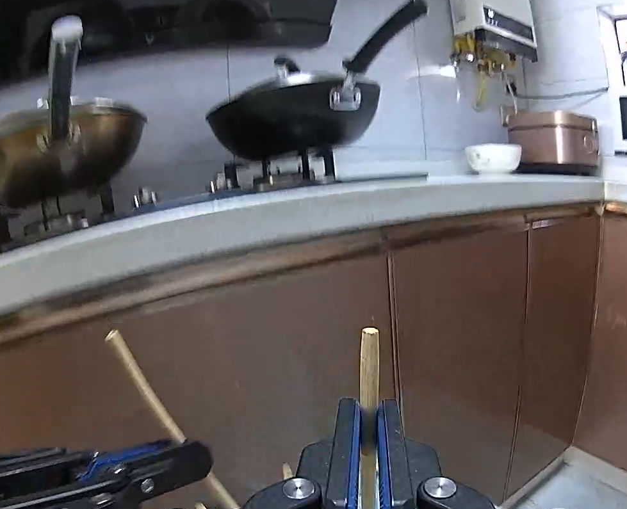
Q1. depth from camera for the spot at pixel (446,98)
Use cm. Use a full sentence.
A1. The depth of the spot at pixel (446,98) is 118.3 centimetres.

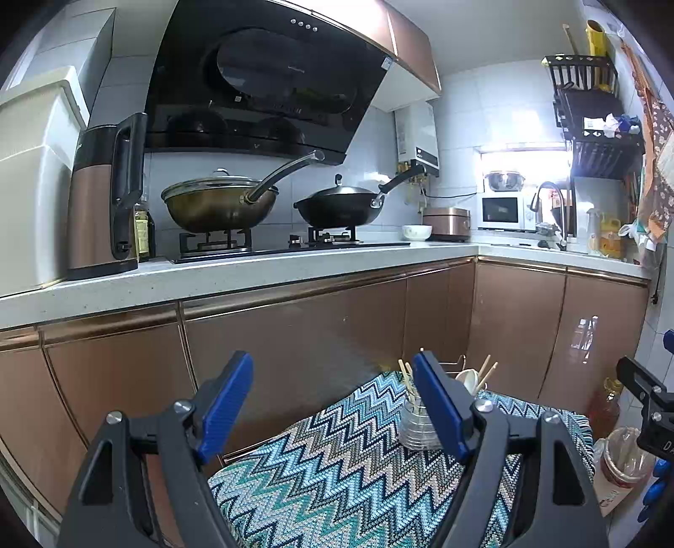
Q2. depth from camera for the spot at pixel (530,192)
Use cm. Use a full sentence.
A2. The depth of the spot at pixel (530,192) is 115.3 centimetres.

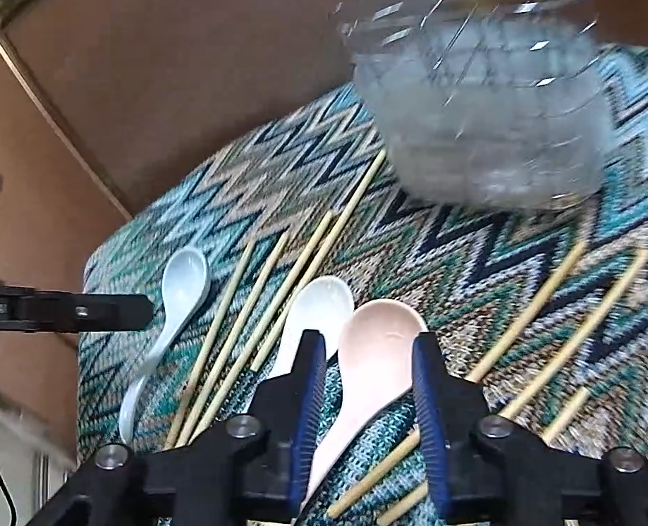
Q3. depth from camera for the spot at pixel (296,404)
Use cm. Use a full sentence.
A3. The depth of the spot at pixel (296,404) is 9.4 centimetres.

